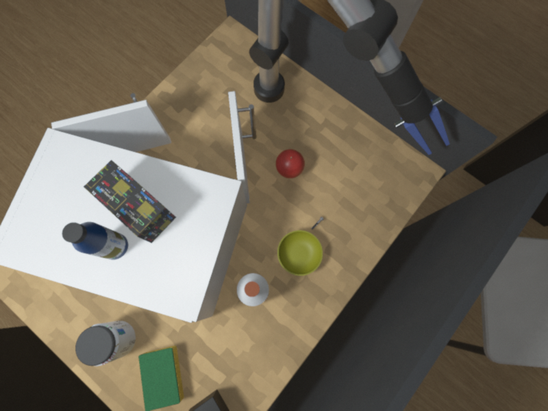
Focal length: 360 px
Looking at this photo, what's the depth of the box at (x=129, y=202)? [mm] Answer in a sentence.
It's roughly 613 millimeters from the lens.
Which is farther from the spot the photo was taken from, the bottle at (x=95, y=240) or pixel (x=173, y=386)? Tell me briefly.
Pixel (x=173, y=386), by depth.
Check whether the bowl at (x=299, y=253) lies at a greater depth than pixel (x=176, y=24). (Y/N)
N
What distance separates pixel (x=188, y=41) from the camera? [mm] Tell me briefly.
Looks like 2042 millimeters.
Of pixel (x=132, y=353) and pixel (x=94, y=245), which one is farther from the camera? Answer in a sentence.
That would be pixel (x=132, y=353).
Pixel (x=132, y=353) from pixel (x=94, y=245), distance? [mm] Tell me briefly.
About 361 millimeters, straight-line.
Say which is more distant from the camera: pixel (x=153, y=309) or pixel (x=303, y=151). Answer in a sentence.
Pixel (x=303, y=151) is deeper.
